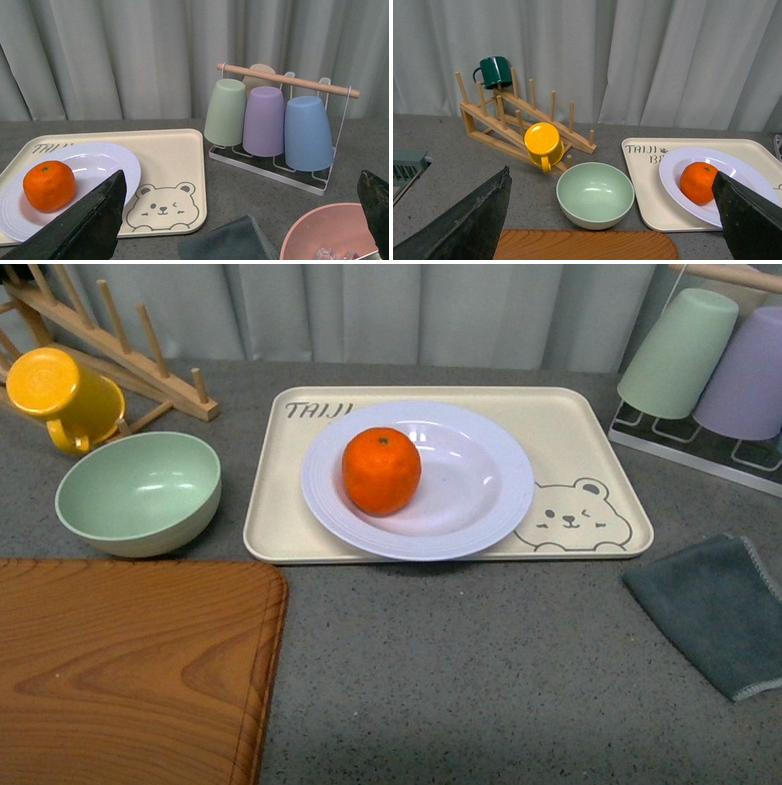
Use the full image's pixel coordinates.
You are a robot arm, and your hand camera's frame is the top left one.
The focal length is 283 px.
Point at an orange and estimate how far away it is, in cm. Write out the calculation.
Pixel: (49, 186)
Edges: (39, 163), (61, 208)
Size in the image = √((61 - 39)² + (208 - 163)²) = 50 px
True size ≈ 8.0 cm
Depth = focal length · true size / size in the image = 283 · 8.0 / 50 = 45.3 cm
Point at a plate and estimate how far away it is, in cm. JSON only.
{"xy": [110, 164], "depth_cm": 54.1}
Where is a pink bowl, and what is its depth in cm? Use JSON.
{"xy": [333, 242], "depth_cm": 35.8}
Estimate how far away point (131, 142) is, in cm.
62.9
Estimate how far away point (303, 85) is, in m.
0.474
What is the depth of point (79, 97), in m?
0.673
